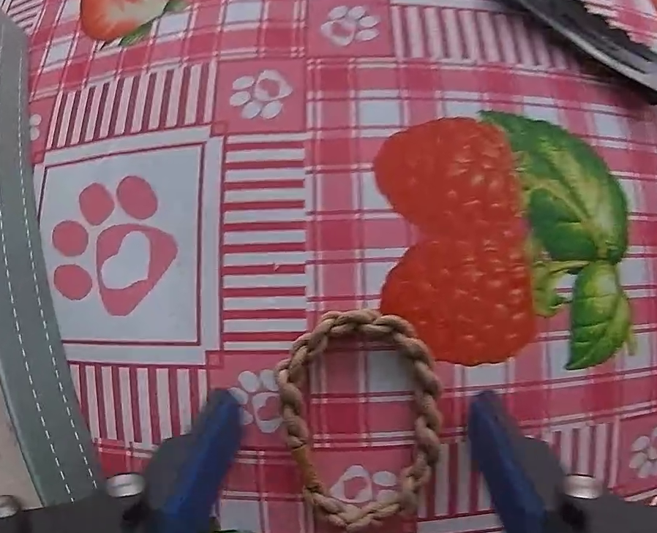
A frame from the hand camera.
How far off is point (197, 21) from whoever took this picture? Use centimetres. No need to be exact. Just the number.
14
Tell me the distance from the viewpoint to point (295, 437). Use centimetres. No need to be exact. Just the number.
12
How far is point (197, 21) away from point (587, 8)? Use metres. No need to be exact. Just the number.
0.15
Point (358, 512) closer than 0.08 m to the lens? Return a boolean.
false
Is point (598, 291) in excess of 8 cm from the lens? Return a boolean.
true
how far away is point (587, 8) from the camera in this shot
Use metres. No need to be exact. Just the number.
0.13
